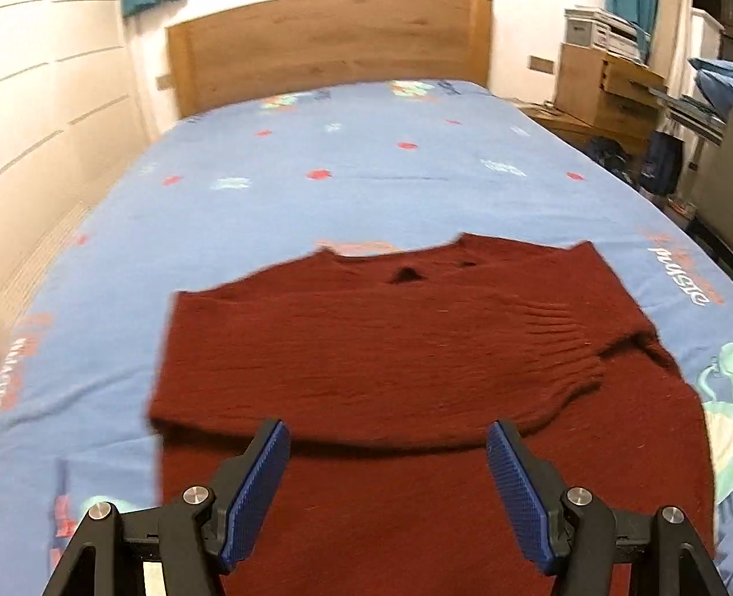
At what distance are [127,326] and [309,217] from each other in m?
0.322

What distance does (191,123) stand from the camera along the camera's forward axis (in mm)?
1310

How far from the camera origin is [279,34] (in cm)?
133.1

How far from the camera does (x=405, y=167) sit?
69.2 centimetres

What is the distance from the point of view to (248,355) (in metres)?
0.312

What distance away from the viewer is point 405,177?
658 millimetres

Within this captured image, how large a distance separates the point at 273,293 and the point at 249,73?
5.253ft

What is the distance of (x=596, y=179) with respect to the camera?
27.76 inches

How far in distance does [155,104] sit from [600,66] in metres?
2.292

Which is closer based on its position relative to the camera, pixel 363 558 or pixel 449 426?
pixel 363 558

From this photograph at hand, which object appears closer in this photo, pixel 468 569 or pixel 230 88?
pixel 468 569

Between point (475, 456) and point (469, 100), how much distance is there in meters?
1.425

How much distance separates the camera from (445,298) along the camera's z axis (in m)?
0.352

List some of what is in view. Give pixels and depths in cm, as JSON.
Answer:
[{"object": "neckline", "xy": [401, 264], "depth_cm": 42.4}]

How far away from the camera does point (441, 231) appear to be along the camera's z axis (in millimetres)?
505

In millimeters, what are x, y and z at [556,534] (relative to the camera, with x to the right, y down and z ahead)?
(42, 52, 58)

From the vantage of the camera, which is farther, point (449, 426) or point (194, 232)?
point (194, 232)

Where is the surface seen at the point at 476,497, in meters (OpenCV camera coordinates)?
(0.083, 0.151, 0.230)
